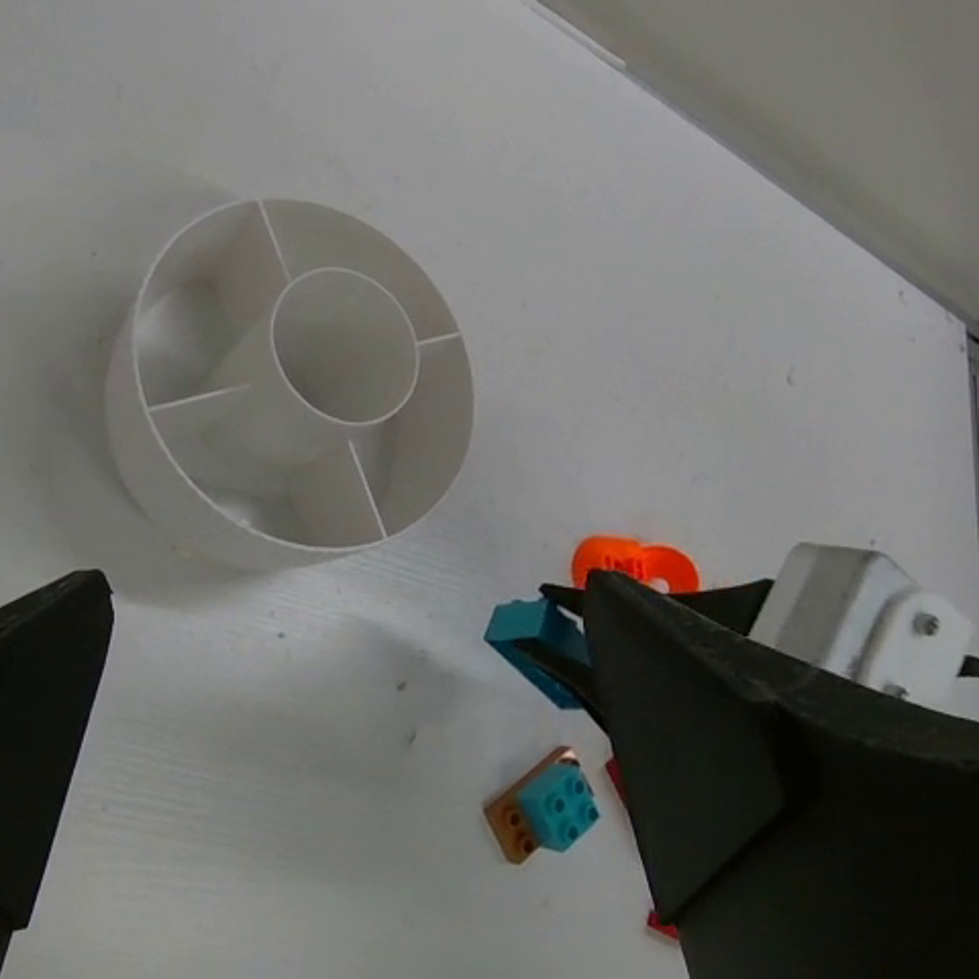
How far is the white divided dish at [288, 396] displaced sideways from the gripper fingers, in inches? left: 0.9 in
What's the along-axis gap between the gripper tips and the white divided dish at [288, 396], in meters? 0.129 m
